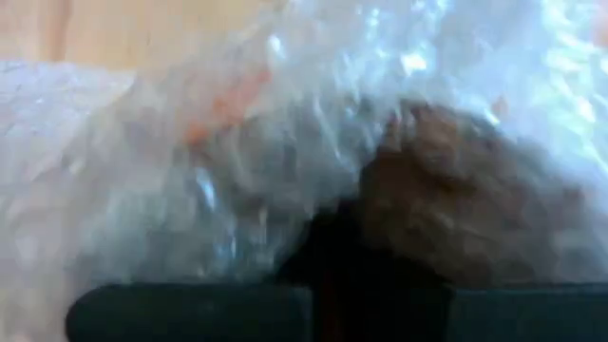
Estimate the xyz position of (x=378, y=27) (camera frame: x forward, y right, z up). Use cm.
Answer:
(13.9, 3.4, 6.6)

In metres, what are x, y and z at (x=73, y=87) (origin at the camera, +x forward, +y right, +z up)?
(0.148, -0.111, 0.041)

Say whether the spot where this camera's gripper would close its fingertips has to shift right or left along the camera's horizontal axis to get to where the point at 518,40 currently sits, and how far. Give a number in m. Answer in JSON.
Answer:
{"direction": "right", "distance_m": 0.090}

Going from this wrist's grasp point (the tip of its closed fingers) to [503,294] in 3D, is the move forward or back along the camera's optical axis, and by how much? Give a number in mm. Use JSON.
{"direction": "back", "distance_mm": 73}

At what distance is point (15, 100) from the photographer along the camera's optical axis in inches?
5.78

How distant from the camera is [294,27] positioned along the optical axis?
0.140 metres

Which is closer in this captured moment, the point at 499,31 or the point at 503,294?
the point at 503,294

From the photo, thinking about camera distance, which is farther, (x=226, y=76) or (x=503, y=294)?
(x=226, y=76)

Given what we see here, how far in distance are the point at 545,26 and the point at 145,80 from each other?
0.629 feet

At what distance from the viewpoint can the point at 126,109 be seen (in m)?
0.148

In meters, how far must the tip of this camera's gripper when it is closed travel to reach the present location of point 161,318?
0.078

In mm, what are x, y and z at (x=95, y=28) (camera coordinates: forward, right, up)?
(141, -96, 67)

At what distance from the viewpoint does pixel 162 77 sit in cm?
14.6

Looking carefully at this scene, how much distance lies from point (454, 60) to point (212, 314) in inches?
5.96

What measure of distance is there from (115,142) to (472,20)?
17.8 cm

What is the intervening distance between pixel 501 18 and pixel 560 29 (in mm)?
30

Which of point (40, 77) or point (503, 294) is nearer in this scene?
point (503, 294)

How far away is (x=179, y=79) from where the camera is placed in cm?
14.6

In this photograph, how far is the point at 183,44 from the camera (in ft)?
0.470

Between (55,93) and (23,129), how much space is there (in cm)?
2.2

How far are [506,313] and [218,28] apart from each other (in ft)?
0.489

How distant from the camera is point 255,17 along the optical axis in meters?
0.141

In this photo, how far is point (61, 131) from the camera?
147mm

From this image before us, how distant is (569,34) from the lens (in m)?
0.145

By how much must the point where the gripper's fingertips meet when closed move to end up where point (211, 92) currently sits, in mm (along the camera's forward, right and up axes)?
(36, -54, 56)
